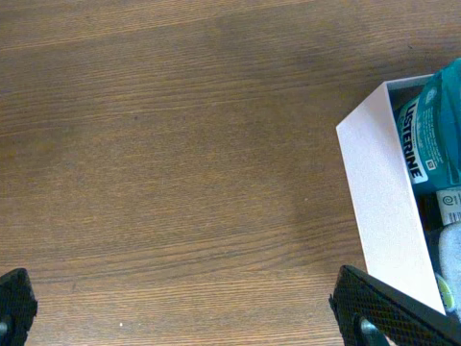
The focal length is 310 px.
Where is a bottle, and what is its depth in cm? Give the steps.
Pixel: (445, 120)
Opposite edges: (444, 67), (444, 188)
Size in the image = 188 − 67 = 121 px
Real size ≈ 7.4 cm
Depth = focal length × real size ÷ size in the image = 310 × 7.4 ÷ 121 = 19.0 cm
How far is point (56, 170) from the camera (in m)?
0.34
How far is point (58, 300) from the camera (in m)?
0.31
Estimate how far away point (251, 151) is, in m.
0.32
